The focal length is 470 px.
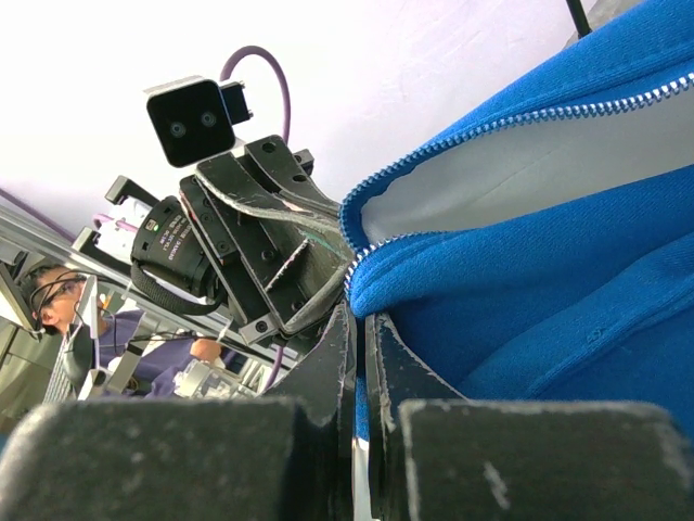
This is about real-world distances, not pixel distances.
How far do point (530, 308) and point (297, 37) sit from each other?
0.631 m

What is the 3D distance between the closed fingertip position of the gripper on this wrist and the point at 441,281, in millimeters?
28

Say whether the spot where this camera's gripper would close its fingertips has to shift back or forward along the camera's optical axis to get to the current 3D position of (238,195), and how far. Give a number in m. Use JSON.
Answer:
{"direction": "forward", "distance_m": 0.086}

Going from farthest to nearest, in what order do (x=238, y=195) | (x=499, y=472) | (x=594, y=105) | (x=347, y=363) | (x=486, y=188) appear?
1. (x=238, y=195)
2. (x=486, y=188)
3. (x=594, y=105)
4. (x=347, y=363)
5. (x=499, y=472)

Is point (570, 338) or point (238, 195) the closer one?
point (570, 338)

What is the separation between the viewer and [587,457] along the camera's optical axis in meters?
0.031

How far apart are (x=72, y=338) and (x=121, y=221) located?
34.0 cm

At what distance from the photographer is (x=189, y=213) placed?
0.259m

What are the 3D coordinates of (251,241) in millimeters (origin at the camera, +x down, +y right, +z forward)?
(-10, -49, 245)

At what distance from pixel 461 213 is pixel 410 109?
0.586 meters

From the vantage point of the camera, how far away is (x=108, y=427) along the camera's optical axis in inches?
1.34

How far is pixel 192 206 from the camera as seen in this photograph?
25.2cm

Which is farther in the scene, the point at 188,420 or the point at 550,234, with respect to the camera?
the point at 550,234

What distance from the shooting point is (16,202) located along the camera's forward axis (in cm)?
77.6

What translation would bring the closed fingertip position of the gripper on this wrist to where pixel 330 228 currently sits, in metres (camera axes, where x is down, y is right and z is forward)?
(-0.030, -0.012, 0.031)

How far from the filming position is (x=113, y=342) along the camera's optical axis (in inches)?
33.51

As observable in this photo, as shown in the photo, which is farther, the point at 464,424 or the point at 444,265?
the point at 444,265

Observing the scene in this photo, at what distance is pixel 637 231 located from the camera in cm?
15.4

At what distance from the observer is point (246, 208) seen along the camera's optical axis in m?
0.225

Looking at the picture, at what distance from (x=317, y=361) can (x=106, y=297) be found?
78.9 cm

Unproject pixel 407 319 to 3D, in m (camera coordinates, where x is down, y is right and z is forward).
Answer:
(0.018, 0.018, 0.141)

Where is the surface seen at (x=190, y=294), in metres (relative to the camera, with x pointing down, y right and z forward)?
(0.024, -0.111, 0.338)

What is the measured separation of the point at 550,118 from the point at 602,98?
17 millimetres

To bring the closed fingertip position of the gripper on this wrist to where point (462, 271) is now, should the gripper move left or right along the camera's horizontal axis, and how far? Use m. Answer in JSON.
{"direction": "right", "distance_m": 0.029}

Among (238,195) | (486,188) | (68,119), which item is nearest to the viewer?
(486,188)

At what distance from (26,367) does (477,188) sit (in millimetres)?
5109

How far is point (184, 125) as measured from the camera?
268 mm
